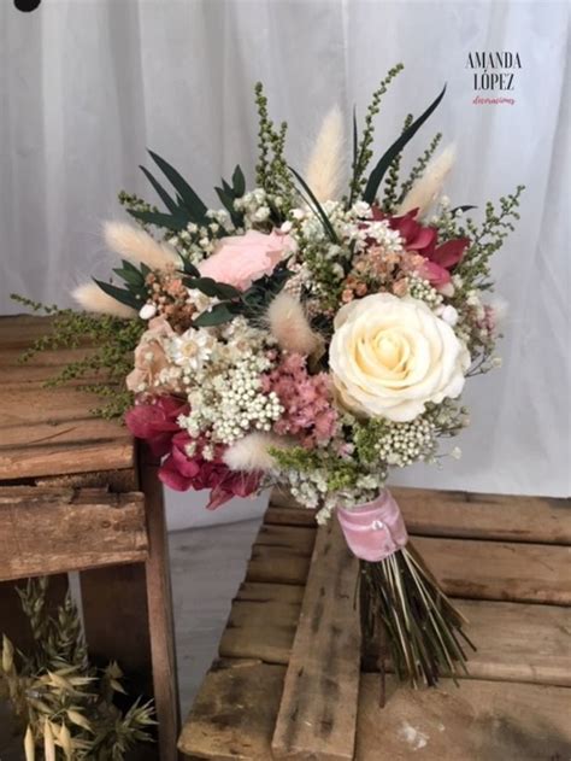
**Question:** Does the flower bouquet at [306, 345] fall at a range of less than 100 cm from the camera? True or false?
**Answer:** True

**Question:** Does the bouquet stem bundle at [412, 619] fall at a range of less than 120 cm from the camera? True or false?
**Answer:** True

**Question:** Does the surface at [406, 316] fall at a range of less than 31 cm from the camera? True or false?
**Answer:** False

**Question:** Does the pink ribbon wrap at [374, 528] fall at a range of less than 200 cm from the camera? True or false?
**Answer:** True

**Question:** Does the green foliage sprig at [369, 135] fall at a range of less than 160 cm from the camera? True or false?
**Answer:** True

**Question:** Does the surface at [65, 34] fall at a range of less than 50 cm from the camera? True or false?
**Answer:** False

